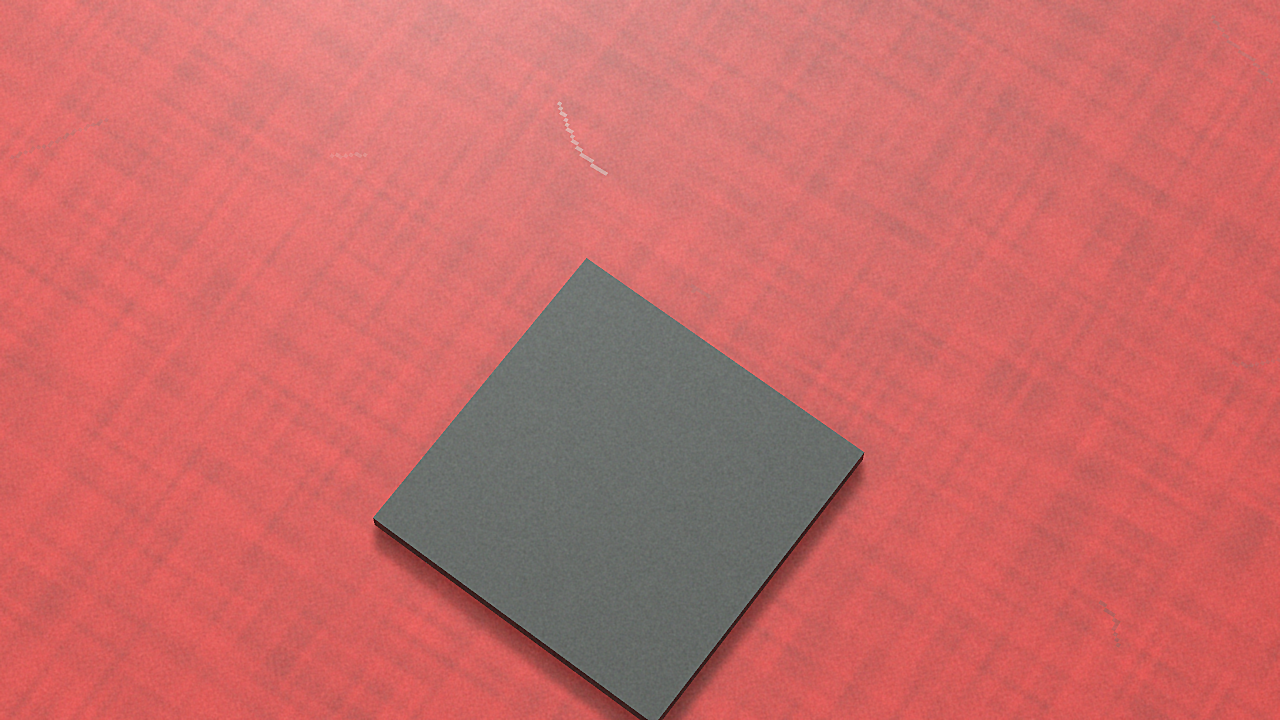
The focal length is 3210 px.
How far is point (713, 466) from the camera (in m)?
0.52
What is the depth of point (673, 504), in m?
0.52
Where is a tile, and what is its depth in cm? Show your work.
Location: (619, 491)
Endpoints: (482, 385), (759, 593)
Size in pixels = √((759 − 482)² + (593 − 385)²) = 346 px
Real size ≈ 5.7 cm
Distance = focal length × real size / size in pixels = 3210 × 5.7 / 346 = 52.9 cm
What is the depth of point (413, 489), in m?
0.52
